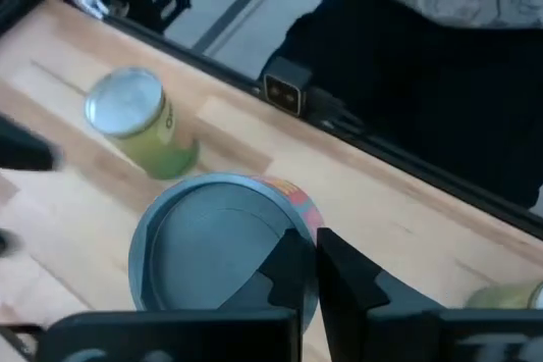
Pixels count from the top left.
How long is the yellow-green can at pixel [128, 107]? Use cm. Digits only.
=> 11.4
width of the yellow-green can at pixel [128, 107]? Use cm. Digits only.
=> 5.8
How far off is the yellow-green can at pixel [128, 107] from whoever took this picture? Use cm. Digits only.
=> 27.3
